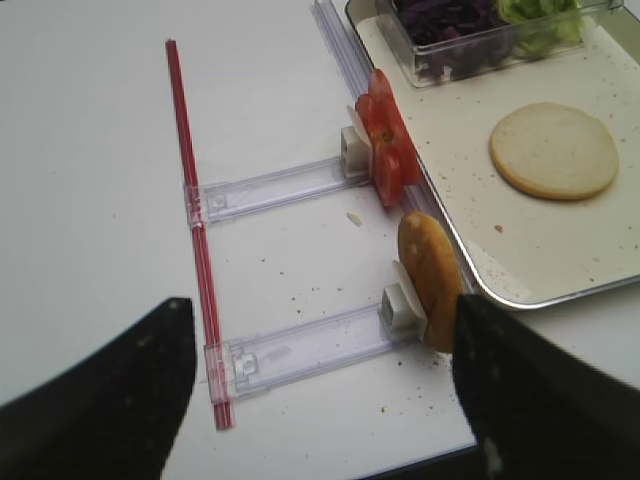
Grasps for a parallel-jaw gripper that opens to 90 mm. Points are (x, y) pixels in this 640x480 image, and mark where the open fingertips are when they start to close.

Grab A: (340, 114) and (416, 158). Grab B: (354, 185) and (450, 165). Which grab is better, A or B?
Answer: B

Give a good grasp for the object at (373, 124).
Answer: [[330, 148], [421, 124]]

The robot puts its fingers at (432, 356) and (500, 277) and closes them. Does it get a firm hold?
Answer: No

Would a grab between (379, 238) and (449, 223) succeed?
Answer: Yes

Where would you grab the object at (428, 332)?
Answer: [[391, 214], [457, 335]]

